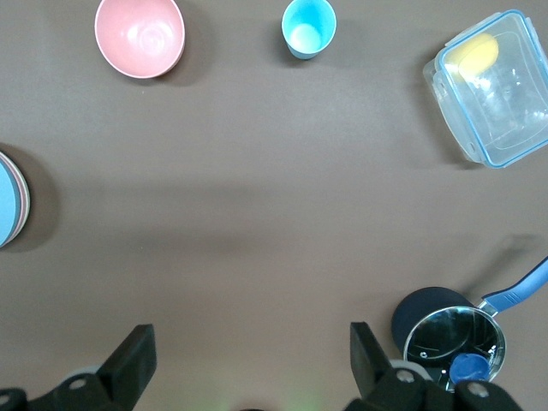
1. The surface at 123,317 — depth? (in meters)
about 0.639 m
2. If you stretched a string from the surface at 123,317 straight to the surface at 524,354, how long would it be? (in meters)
about 0.785 m
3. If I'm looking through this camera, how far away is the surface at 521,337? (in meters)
about 0.637 m
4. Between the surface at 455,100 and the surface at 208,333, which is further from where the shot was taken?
the surface at 208,333
